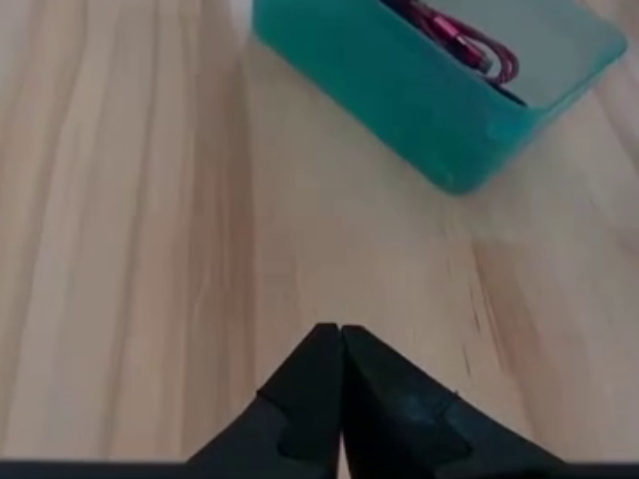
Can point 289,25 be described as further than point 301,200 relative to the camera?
Yes

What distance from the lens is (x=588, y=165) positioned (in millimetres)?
361

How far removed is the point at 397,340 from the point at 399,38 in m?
0.14

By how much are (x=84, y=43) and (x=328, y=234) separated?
0.17 meters

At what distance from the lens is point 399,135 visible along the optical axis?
1.015ft

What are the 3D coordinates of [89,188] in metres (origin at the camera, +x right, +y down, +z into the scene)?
(-0.101, -0.022, 0.247)

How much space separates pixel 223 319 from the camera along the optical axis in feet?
0.75

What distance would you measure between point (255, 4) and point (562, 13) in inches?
6.96

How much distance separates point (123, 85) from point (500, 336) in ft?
0.73

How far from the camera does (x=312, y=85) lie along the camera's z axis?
332mm

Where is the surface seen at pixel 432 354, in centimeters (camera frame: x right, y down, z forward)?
(4.8, 4.9, 24.5)

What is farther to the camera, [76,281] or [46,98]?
[46,98]

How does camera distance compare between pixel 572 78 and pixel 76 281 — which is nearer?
pixel 76 281

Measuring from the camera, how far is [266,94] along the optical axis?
31.7 cm

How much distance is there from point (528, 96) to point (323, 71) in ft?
0.46

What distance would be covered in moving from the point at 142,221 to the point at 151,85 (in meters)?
0.09

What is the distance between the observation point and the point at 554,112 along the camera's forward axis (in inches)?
10.75

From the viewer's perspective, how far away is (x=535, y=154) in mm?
352

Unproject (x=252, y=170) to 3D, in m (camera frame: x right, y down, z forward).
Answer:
(-0.033, -0.034, 0.280)

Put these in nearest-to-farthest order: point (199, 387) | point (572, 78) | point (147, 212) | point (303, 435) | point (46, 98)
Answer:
point (303, 435) → point (199, 387) → point (147, 212) → point (46, 98) → point (572, 78)

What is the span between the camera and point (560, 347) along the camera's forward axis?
0.880 ft

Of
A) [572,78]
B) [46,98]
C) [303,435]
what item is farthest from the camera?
[572,78]

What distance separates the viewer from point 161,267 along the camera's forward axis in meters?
0.23
